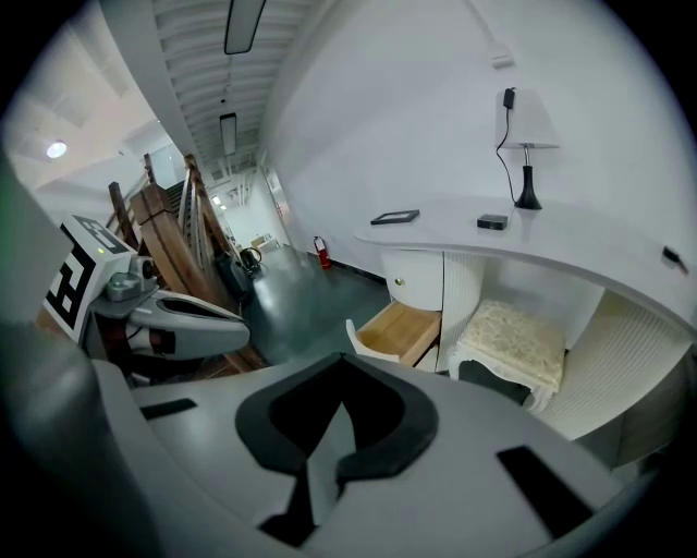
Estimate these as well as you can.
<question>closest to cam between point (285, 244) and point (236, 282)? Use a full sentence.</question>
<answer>Comparing point (285, 244) with point (236, 282), the nearer to the camera is point (236, 282).</answer>
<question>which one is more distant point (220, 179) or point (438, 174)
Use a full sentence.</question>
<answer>In this photo, of point (220, 179) and point (438, 174), the more distant one is point (220, 179).</answer>
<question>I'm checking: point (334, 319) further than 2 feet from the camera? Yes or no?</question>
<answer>yes</answer>
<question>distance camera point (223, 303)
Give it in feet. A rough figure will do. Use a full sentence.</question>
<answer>Measured from the camera, point (223, 303) is 4 feet away.</answer>
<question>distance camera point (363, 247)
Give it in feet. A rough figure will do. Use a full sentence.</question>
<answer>The depth of point (363, 247) is 5 feet.</answer>
